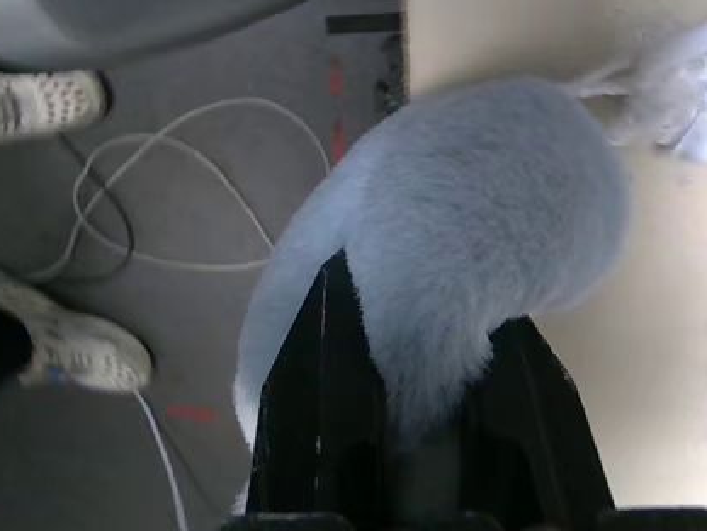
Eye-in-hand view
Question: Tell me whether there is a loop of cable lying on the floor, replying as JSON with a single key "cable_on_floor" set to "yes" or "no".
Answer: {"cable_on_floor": "yes"}

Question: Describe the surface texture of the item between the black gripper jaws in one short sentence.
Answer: It has a soft, fuzzy surface like short plush fur.

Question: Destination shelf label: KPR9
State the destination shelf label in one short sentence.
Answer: The destination shelf label is KPR9.

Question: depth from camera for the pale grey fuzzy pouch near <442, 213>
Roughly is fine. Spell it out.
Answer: Ten centimetres

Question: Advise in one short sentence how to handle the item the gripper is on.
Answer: Grip it gently but securely, since it is soft and floppy and could sag or slip out.

